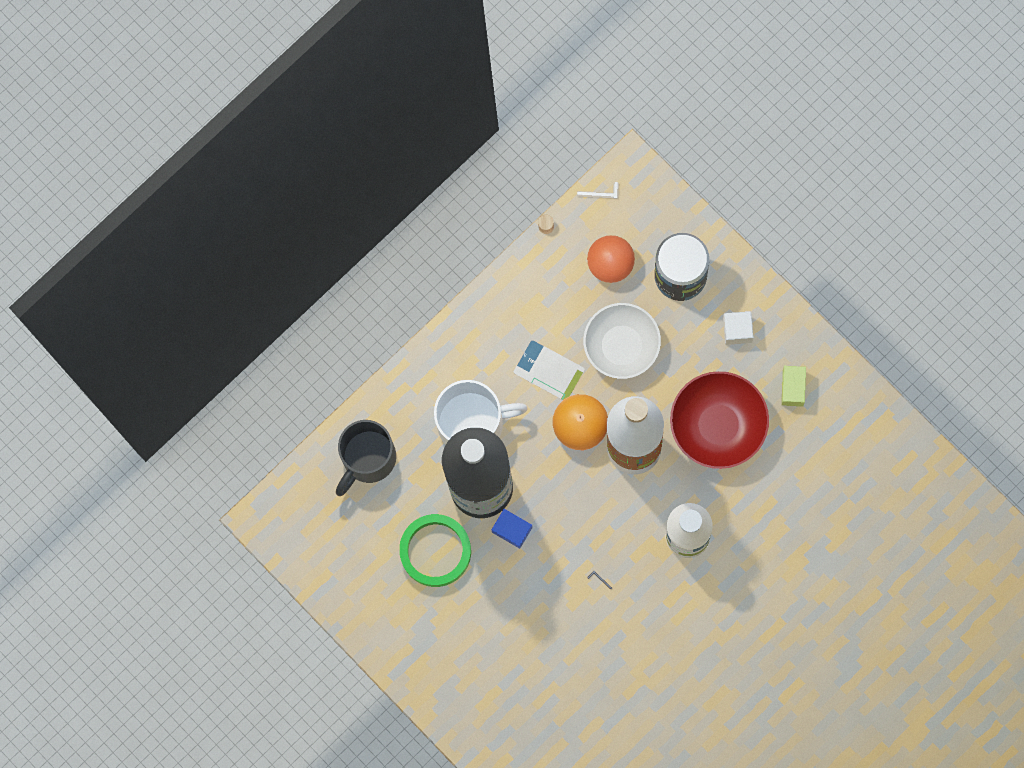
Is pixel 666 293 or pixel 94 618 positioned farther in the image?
pixel 94 618

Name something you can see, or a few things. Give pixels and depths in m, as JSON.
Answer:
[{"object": "block", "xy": [793, 386], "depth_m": 4.395}]

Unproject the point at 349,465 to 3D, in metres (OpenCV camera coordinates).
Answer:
(-0.226, 0.113, 4.422)

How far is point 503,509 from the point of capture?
4.38 metres

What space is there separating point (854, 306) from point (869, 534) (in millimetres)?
1028

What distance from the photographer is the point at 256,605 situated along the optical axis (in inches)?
208.26

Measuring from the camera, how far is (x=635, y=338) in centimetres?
444.4

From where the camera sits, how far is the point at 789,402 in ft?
14.43

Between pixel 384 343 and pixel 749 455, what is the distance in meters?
1.14

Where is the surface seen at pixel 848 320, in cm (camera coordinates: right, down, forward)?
(56.7, -10.7, 535.0)

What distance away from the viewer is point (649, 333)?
443.3 cm

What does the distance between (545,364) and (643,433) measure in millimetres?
294

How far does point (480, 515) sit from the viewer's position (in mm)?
4379

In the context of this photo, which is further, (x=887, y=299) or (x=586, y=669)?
(x=887, y=299)

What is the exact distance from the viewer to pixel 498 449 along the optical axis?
416.9 centimetres

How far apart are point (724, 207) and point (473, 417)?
1.10m

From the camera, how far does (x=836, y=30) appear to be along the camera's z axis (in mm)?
5445
